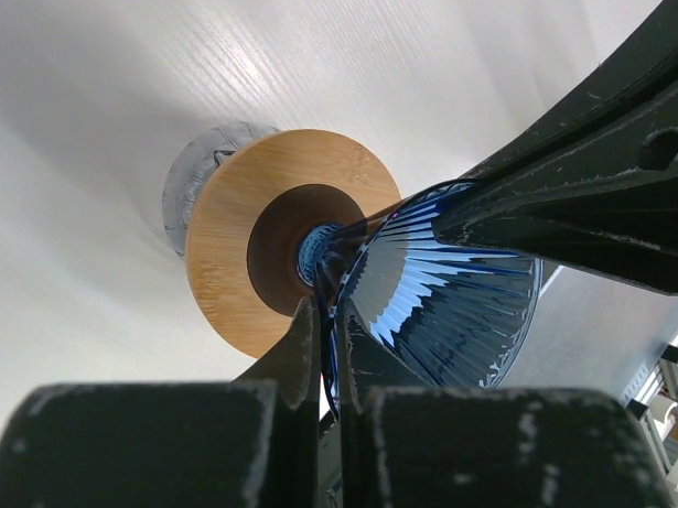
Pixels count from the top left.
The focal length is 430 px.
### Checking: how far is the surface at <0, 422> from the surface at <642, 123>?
Approximately 346 millimeters.

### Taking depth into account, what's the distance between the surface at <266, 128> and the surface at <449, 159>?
Approximately 177 millimeters.

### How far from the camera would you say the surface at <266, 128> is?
Approximately 301 millimeters.

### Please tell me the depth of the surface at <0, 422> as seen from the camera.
Approximately 259 millimeters.

